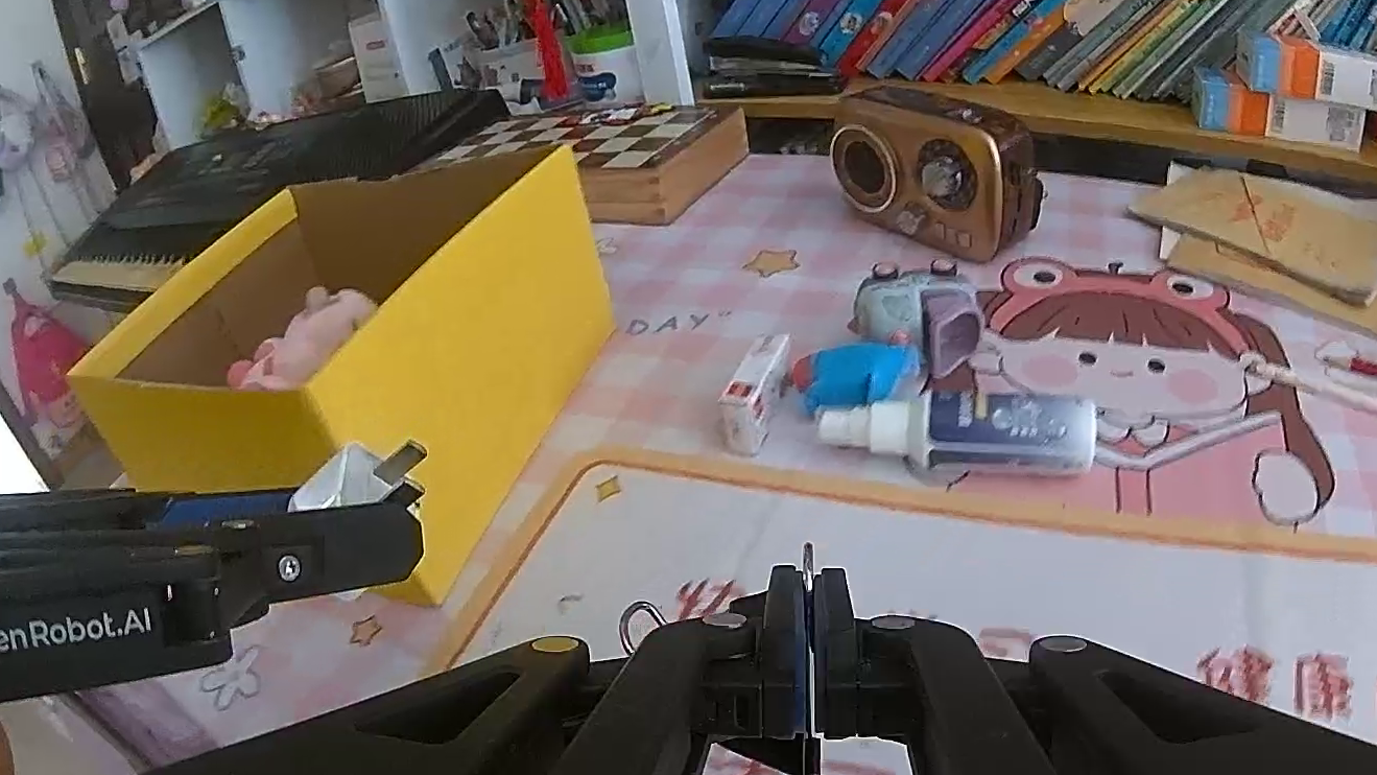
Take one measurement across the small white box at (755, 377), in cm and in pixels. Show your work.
True span ~ 5.7 cm
Edge pixels: (730, 451), (769, 337)
Apparent span = sqrt((769 - 730)**2 + (451 - 337)**2) = 120 px
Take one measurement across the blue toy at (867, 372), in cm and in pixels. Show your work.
True span ~ 6.4 cm
Edge pixels: (793, 386), (920, 363)
Apparent span = sqrt((920 - 793)**2 + (386 - 363)**2) = 129 px
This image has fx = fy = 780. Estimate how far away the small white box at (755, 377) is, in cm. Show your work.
Distance from the camera = focal length * true span / apparent span = 780 * 5.7 / 120 = 37.0 cm
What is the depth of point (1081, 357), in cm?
38.4
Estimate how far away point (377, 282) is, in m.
0.47
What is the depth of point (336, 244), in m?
0.45
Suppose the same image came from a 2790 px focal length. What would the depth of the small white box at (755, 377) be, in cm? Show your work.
Distance from the camera = focal length * true span / apparent span = 2790 * 5.7 / 120 = 132.5 cm
